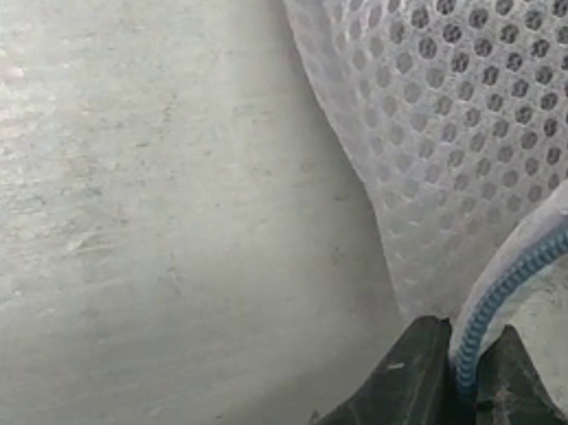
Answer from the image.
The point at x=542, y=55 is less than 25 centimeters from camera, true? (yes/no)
Yes

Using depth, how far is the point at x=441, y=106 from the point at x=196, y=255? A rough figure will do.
5 centimeters

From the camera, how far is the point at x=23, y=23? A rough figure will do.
16 centimeters

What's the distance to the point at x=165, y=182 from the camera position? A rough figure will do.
17 centimeters

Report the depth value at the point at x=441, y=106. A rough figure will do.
14 centimeters

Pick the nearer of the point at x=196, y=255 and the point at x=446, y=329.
The point at x=446, y=329

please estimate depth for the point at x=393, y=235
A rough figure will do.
15 centimeters

